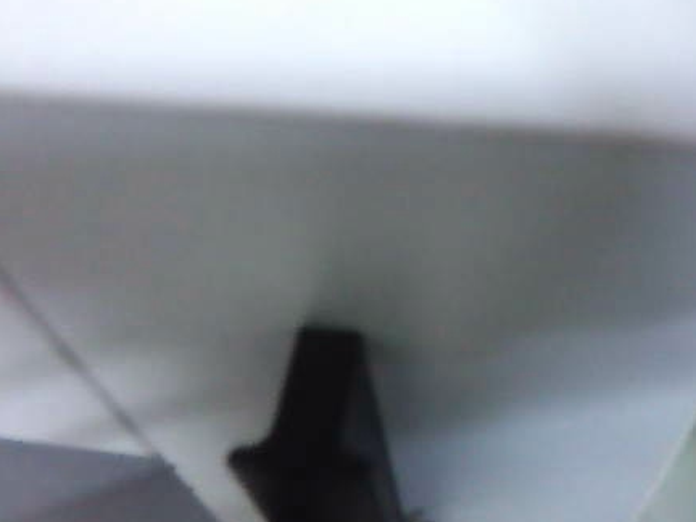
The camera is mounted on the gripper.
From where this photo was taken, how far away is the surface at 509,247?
6 cm
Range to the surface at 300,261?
6 cm
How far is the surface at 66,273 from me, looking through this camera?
7 cm
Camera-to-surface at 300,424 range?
6 cm
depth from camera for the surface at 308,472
6 cm
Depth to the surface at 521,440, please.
8 cm
